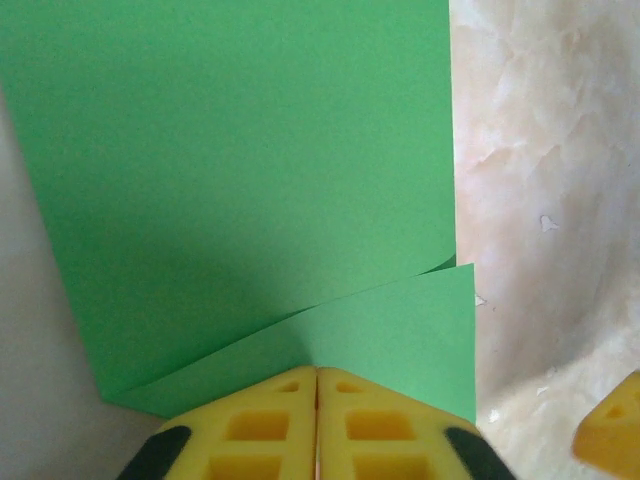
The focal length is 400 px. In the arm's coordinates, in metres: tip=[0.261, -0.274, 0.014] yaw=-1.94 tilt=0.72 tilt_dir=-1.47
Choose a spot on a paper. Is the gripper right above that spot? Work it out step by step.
Paper: at (241, 164)
Spot straight below the gripper: (311, 383)
Gap right in the picture ≈ -0.018 m
Gap up in the picture ≈ 0.051 m
Picture right, in the arm's axes = (cos(yaw), sin(yaw)) = (cos(-1.94), sin(-1.94)) = (-0.361, -0.933)
Picture up, in the arm's axes = (-sin(yaw), cos(yaw)) = (0.933, -0.361)
Move = gap right · picture right + gap up · picture up = -0.018 · (-0.361, -0.933) + 0.051 · (0.933, -0.361) = (0.054, -0.002) m
Goal = tip + move = (0.261, -0.274) + (0.054, -0.002) = (0.315, -0.276) m
Distance to move = √(0.054² + (-0.002)²) = 0.054 m
Lined up (within 0.02 m)? 0.054 ≥ 0.02, so no
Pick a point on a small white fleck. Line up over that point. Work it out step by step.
Small white fleck: at (547, 224)
Spot straight below the gripper: (311, 383)
Gap right in the picture ≈ 0.115 m
Gap up in the picture ≈ 0.032 m
Picture right, in the arm's axes = (cos(yaw), sin(yaw)) = (cos(-1.94), sin(-1.94)) = (-0.361, -0.933)
Picture up, in the arm's axes = (-sin(yaw), cos(yaw)) = (0.933, -0.361)
Move = gap right · picture right + gap up · picture up = 0.115 · (-0.361, -0.933) + 0.032 · (0.933, -0.361) = (-0.012, -0.119) m
Goal = tip + move = (0.261, -0.274) + (-0.012, -0.119) = (0.249, -0.393) m
Distance to move = √((-0.012)² + (-0.119)²) = 0.120 m
Lined up before moving (within 0.02 m)? 0.120 ≥ 0.02, so no
